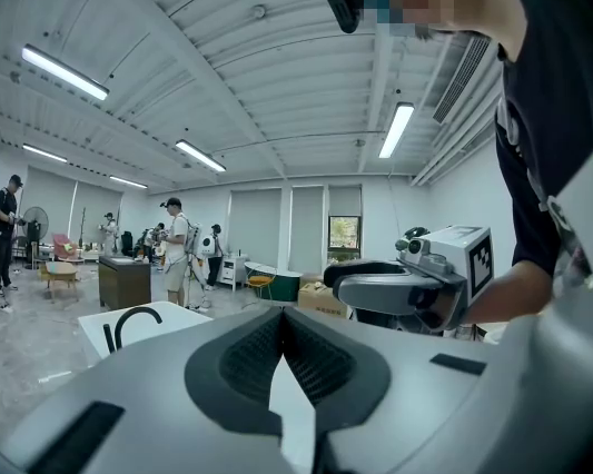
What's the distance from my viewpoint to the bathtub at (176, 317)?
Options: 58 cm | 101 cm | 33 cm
101 cm

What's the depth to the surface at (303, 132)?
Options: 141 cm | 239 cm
239 cm

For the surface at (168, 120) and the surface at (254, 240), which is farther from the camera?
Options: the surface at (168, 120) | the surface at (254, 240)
the surface at (254, 240)

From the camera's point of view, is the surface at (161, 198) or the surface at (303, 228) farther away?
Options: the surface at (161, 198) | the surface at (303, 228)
the surface at (161, 198)

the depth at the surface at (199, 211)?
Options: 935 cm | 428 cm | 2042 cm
428 cm

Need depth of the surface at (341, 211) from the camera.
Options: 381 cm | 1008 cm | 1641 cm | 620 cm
381 cm

